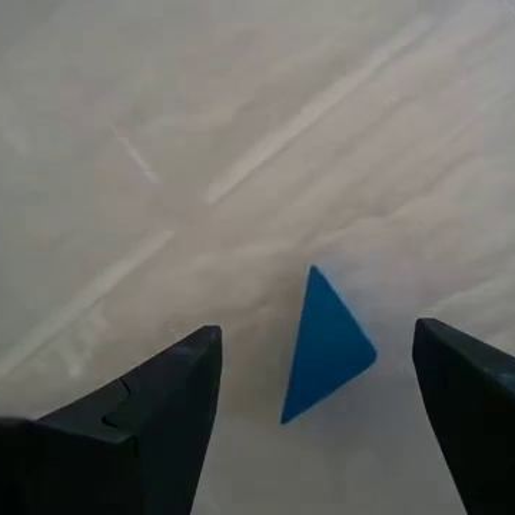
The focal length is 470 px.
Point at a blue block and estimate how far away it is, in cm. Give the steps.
Location: (324, 351)
Edge pixels: (295, 344), (375, 359)
Apparent size = √((375 - 295)² + (359 - 344)²) = 81 px
Actual size ≈ 2.3 cm
Depth = focal length × actual size / apparent size = 470 × 2.3 / 81 = 13.3 cm
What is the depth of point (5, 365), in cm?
15.2
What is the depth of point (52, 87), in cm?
15.4
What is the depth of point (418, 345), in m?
0.102
